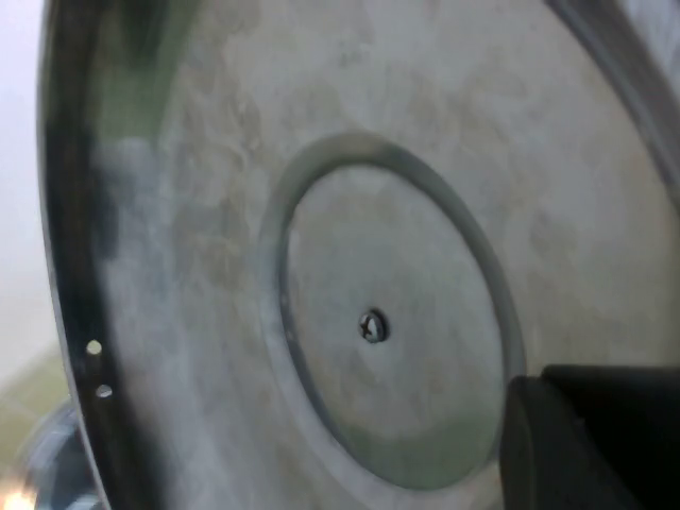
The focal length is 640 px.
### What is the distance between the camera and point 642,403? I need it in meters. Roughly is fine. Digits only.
0.10

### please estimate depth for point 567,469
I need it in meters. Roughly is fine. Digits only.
0.08

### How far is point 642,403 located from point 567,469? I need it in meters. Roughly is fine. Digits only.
0.03

